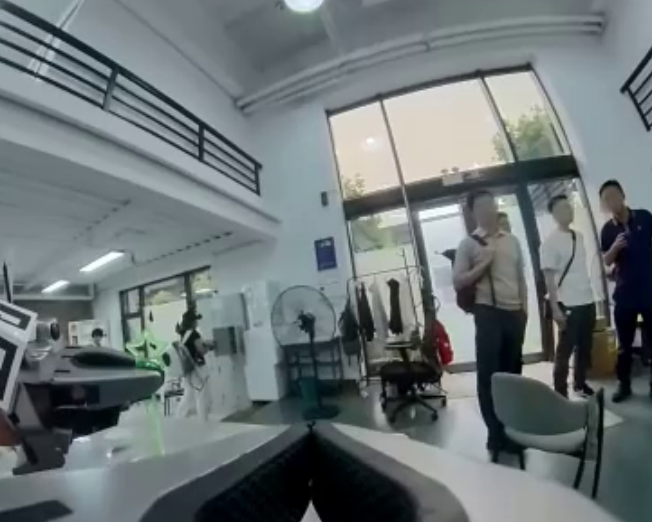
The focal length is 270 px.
Based on this photo, what's the distance between the spot at pixel <176, 190> and the spot at pixel <293, 111>?
(A) 0.7 metres
(B) 0.3 metres
(C) 1.4 metres
(D) 3.0 metres
(D)
Based on this photo, what's the distance between the spot at pixel <443, 165> and the spot at pixel <461, 73>?
(A) 1.8 metres
(B) 1.0 metres
(A)
Based on this photo, what's the distance between the spot at pixel <188, 98> and the spot at pixel <91, 242>?
(A) 0.2 metres
(B) 0.5 metres
(C) 1.1 metres
(D) 2.2 metres
(D)
